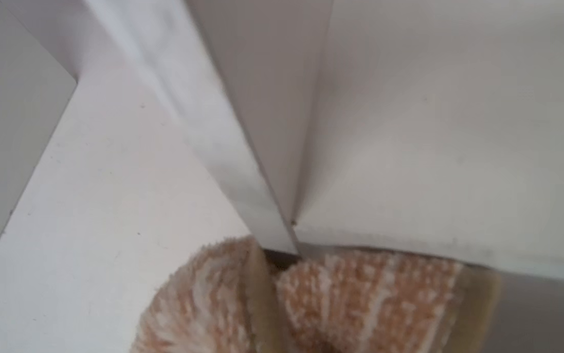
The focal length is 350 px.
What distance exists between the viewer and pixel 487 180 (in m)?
0.08

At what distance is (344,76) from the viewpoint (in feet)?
0.34

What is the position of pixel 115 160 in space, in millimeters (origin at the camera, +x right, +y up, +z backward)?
(-126, 10, -266)

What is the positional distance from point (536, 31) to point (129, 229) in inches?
9.19

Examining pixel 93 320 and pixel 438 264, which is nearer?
pixel 438 264

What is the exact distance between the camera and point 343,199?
0.09 metres

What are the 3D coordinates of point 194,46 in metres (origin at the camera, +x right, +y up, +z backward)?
(-0.012, 0.016, -0.049)

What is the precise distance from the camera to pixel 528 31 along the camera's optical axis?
0.10 m

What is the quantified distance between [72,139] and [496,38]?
0.29 metres

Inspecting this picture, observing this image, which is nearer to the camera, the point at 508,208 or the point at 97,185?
the point at 508,208

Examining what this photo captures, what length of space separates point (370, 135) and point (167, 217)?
17.7cm

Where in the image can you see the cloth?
(359,328)

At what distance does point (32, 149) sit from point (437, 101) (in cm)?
29.4

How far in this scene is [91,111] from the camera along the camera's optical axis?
29.5 cm

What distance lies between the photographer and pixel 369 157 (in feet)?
0.30

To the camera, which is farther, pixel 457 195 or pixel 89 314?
pixel 89 314

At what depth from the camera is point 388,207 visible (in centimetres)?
8.5

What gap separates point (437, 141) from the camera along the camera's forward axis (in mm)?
90
